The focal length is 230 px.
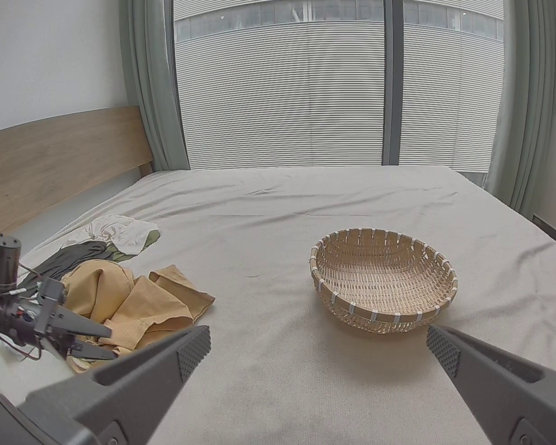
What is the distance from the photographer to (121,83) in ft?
4.293

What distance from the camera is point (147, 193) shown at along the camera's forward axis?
45.90 inches

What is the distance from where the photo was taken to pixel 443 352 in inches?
2.88

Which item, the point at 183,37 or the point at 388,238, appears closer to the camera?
the point at 388,238

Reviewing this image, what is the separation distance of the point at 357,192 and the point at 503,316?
0.699 meters

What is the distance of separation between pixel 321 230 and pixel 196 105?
1320mm

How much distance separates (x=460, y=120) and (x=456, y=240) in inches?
41.40

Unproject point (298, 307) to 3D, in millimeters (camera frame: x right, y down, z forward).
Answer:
(36, 160, 432)

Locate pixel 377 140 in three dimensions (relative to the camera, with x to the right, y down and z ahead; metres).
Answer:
(0.621, -0.525, 1.349)

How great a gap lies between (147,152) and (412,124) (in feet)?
5.711

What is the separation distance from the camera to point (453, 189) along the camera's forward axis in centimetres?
85.4

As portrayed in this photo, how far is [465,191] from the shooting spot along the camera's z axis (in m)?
0.829

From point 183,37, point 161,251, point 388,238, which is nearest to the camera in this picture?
point 388,238

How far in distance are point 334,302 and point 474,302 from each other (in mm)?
294

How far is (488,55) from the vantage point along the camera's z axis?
841 mm

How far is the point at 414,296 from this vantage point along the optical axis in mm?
399

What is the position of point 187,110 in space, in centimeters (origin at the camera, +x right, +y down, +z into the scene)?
(-64.0, -75.1, 149.3)

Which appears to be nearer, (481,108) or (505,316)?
(505,316)

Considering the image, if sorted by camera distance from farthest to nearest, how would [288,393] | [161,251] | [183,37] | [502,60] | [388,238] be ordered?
1. [183,37]
2. [502,60]
3. [161,251]
4. [388,238]
5. [288,393]

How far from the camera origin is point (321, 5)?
3.450 ft

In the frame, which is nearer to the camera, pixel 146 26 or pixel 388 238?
pixel 388 238

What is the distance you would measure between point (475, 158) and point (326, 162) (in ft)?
3.272

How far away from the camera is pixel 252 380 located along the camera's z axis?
31.6 centimetres
